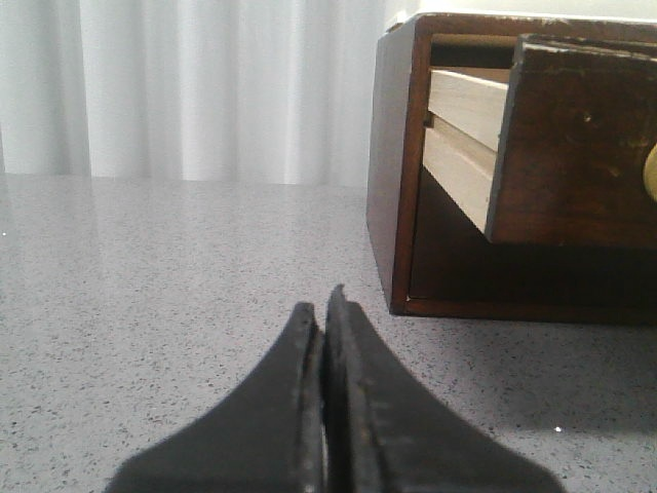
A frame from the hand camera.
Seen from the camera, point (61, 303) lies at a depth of 37.5 centimetres.
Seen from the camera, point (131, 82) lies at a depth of 73.8 centimetres.
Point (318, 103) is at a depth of 75.1 centimetres.
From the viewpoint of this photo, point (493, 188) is 20.1 centimetres away.
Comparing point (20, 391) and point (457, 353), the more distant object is point (457, 353).
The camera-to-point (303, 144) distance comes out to 77.1 centimetres.
